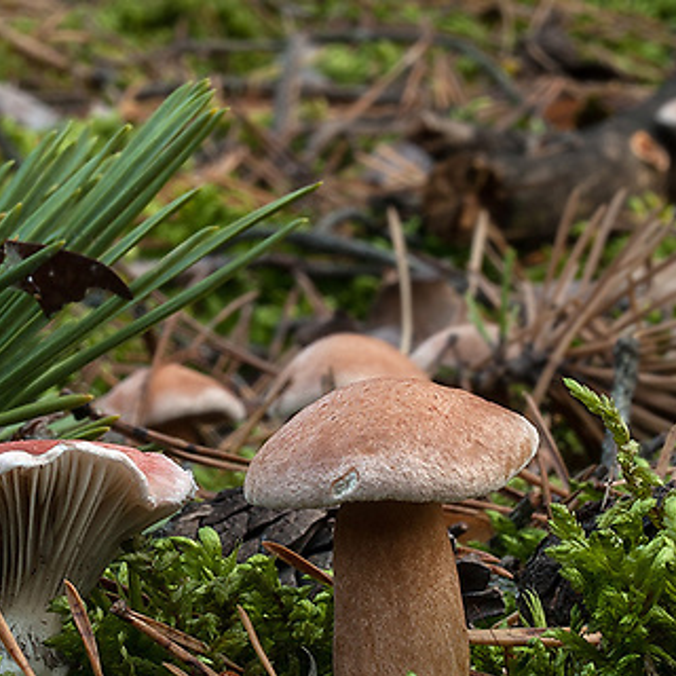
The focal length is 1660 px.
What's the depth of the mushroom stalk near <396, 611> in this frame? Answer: 263 millimeters
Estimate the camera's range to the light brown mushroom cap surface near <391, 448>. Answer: 241 millimeters
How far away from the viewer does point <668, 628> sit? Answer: 263 millimeters
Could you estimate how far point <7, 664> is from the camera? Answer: 272 millimeters
